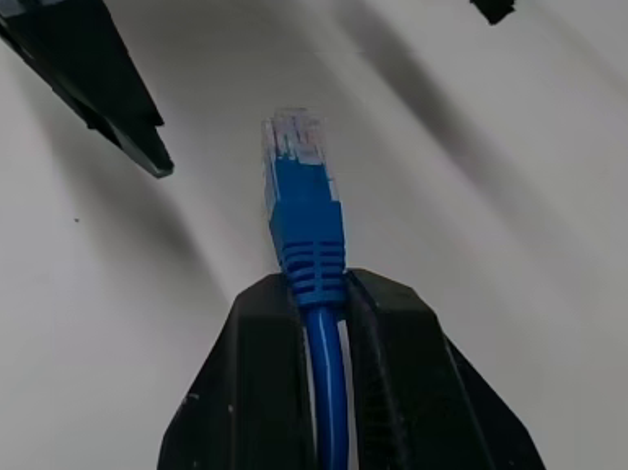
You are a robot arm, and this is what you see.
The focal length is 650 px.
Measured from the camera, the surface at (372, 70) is 19 centimetres away.
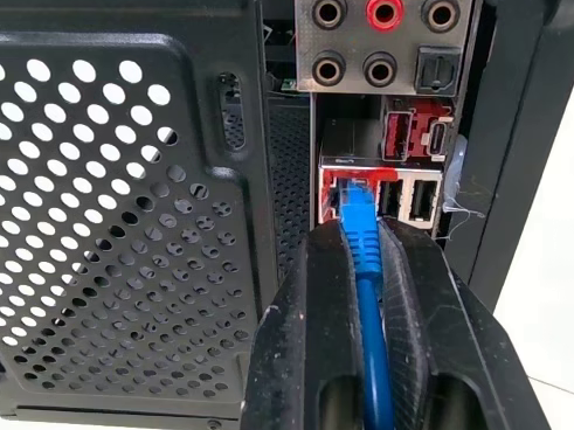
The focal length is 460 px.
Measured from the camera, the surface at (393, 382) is 7 centimetres away.
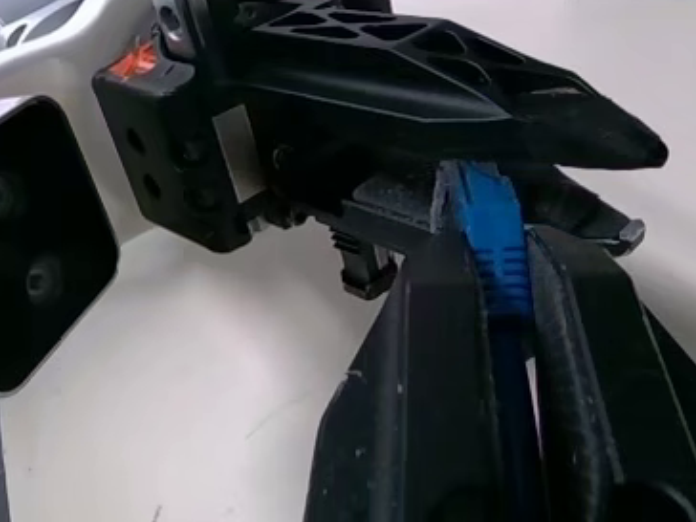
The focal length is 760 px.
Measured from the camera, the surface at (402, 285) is 8 centimetres away.
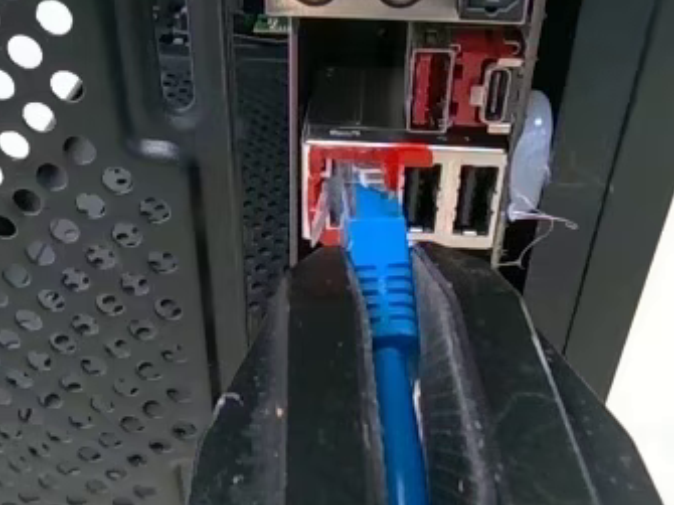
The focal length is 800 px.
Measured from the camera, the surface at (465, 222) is 14 centimetres away.
